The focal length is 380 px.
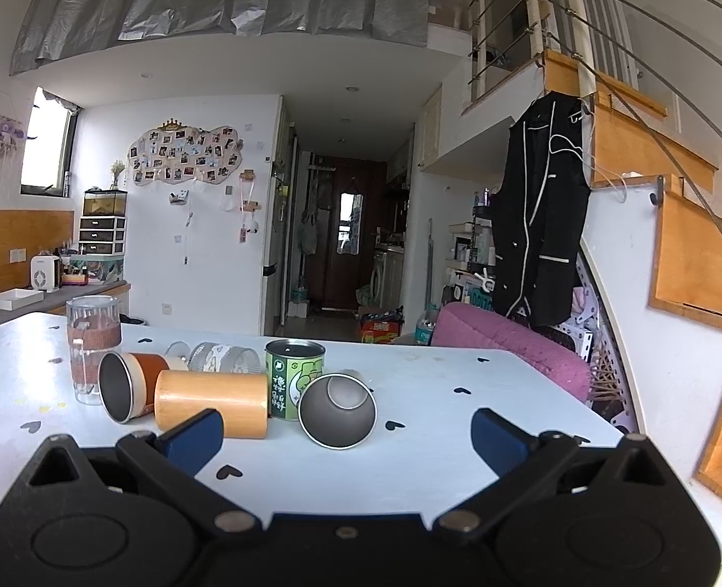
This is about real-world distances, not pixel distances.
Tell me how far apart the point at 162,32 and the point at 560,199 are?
1.903m

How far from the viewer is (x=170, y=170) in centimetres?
244.3

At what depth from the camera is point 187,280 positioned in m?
2.579

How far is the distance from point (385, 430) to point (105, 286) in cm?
250.2

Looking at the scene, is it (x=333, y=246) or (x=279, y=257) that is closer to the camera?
(x=279, y=257)

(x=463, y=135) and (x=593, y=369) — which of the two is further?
(x=463, y=135)

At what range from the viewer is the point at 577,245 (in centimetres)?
82.5

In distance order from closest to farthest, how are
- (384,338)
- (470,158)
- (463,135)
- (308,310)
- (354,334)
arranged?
(463,135) < (470,158) < (384,338) < (354,334) < (308,310)

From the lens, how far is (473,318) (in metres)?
1.158

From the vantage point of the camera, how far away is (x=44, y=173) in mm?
2017

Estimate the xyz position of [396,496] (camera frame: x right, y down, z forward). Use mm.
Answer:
(33, 182, 310)

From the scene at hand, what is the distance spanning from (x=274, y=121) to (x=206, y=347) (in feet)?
7.966

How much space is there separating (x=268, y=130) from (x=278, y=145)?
0.141m

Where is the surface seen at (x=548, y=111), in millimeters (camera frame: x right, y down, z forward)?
(528, -518, 899)

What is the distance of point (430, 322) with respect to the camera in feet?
7.708

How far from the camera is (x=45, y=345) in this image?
53.9 centimetres

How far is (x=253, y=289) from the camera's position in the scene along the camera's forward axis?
103.37 inches

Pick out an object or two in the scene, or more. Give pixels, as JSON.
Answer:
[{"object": "clear glass", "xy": [224, 357]}]
